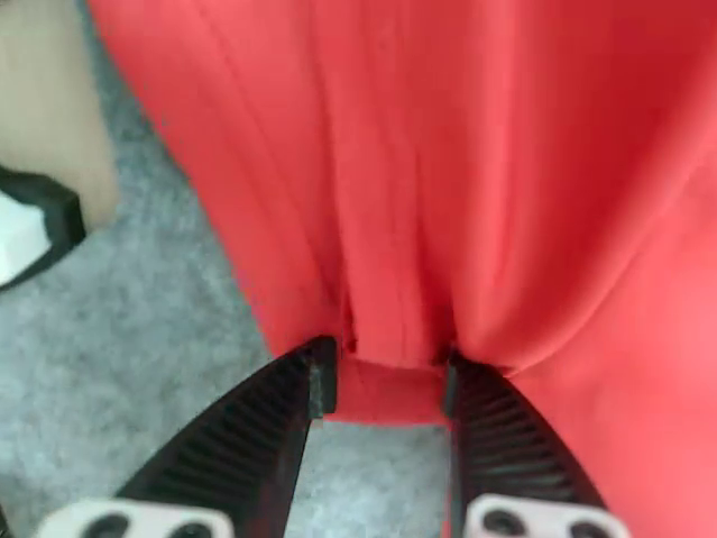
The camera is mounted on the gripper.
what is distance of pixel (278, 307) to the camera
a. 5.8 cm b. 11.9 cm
b
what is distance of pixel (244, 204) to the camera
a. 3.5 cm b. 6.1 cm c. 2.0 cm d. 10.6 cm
d
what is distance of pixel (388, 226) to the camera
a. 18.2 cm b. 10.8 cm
b
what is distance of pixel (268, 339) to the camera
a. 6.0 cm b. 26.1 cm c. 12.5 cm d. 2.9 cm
c
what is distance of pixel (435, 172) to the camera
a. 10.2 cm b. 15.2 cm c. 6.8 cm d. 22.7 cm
a
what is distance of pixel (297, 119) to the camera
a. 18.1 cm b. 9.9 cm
b
